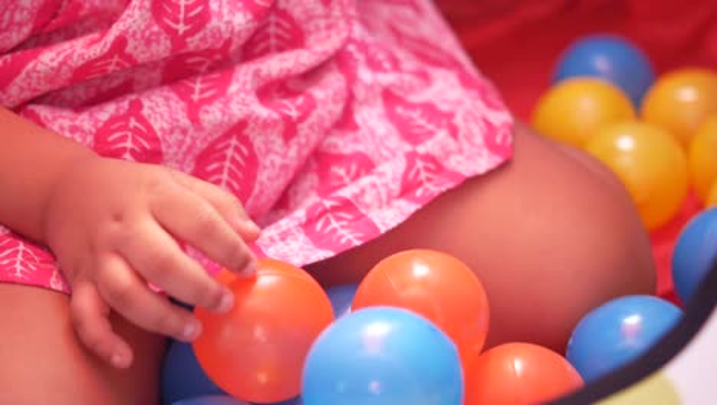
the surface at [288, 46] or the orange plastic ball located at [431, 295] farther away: The surface at [288, 46]
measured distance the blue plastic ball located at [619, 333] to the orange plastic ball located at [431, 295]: 98 mm
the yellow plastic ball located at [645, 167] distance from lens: 949 mm
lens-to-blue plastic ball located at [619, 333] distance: 774 mm
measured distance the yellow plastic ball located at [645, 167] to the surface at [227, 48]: 261 mm
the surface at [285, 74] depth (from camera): 843 mm
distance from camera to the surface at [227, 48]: 827 mm
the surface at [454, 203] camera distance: 860 mm
